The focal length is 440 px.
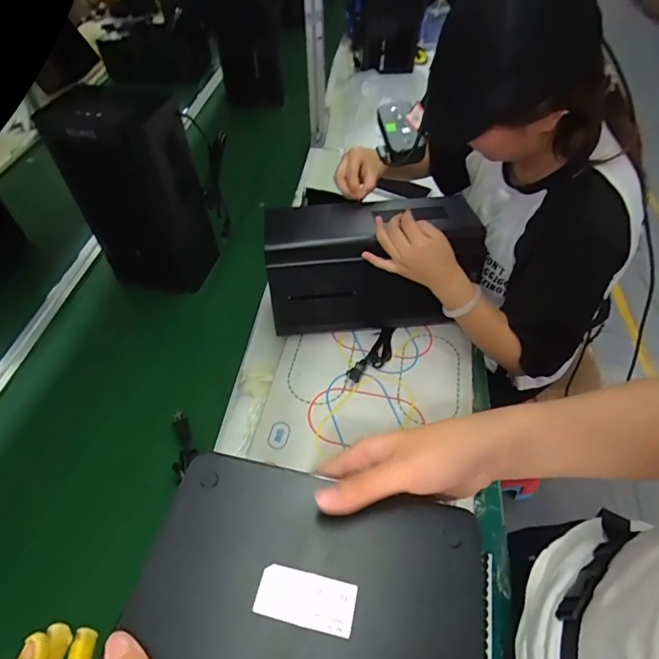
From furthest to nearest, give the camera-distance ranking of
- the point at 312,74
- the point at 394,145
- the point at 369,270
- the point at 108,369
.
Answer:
the point at 312,74 → the point at 108,369 → the point at 369,270 → the point at 394,145

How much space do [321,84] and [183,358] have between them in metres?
0.803

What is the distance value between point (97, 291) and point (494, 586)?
89.8cm

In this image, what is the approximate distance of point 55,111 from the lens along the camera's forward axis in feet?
2.315

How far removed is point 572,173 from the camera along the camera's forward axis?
23.09 inches

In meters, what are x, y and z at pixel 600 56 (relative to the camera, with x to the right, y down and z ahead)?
(0.368, -0.371, 0.597)

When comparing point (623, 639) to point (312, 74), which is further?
point (312, 74)

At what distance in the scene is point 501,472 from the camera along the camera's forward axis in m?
0.302

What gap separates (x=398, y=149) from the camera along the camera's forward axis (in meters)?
0.572

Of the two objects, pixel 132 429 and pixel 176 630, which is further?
pixel 132 429

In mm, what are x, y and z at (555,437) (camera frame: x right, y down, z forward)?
(157, 75, 305)

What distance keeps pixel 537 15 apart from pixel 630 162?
0.733 feet

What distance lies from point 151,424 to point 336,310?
555 mm

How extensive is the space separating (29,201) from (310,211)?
3.427 feet

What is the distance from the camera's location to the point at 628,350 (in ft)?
5.851

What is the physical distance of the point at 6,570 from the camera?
822 millimetres

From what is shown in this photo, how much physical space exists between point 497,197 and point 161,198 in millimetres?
580

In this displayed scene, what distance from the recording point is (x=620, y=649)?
0.300 meters

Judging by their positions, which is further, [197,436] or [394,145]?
[197,436]

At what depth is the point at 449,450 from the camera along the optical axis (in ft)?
0.932

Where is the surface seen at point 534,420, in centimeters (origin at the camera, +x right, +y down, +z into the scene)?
(14.2, 6.3, 30.4)

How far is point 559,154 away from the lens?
59.1cm

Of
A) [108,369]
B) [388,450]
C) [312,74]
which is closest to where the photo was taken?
[388,450]
